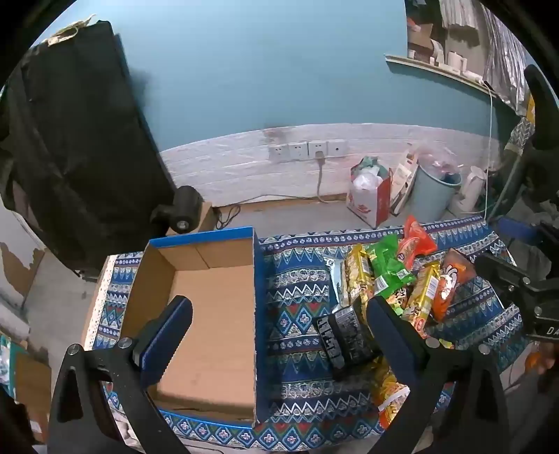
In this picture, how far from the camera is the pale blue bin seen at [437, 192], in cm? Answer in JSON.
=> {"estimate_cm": 74}
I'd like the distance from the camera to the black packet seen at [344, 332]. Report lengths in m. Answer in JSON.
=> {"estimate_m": 0.27}
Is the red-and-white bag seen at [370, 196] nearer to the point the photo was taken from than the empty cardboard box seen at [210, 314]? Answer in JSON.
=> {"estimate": false}
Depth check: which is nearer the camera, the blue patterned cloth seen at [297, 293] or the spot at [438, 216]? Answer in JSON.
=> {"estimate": "blue patterned cloth seen at [297, 293]"}
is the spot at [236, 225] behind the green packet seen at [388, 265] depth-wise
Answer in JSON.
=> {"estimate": true}
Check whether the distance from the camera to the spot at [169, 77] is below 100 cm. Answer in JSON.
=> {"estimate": true}
